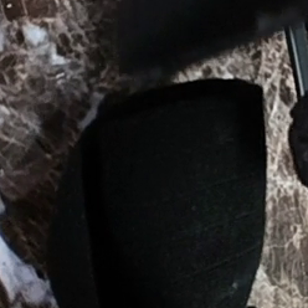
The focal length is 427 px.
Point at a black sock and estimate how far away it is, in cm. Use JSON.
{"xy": [168, 229], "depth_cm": 7.6}
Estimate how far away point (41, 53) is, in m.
0.088
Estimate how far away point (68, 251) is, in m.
0.079
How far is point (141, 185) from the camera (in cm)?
7.7
